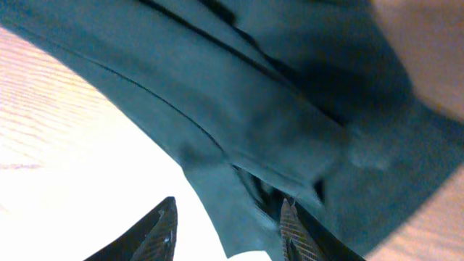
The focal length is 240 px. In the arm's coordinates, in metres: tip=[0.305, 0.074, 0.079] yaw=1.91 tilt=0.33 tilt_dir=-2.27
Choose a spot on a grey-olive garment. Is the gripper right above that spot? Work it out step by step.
Grey-olive garment: at (262, 84)
Where the gripper would land: (250, 156)
Error right in the picture: about 0.007 m
Error up in the picture: about 0.057 m
Picture right, in the arm's axes = (cos(yaw), sin(yaw)) = (cos(1.91), sin(1.91)) = (-0.333, 0.943)
Picture up, in the arm's axes = (-sin(yaw), cos(yaw)) = (-0.943, -0.333)
Move = error right * picture right + error up * picture up = 0.007 * (-0.333, 0.943) + 0.057 * (-0.943, -0.333) = (-0.056, -0.012) m
Target = tip + move = (0.305, 0.074) + (-0.056, -0.012) = (0.249, 0.062) m
Distance to move = sqrt((-0.056)^2 + (-0.012)^2) = 0.057 m
Lined up (within 0.02 m)? 0.057 >= 0.02, so no
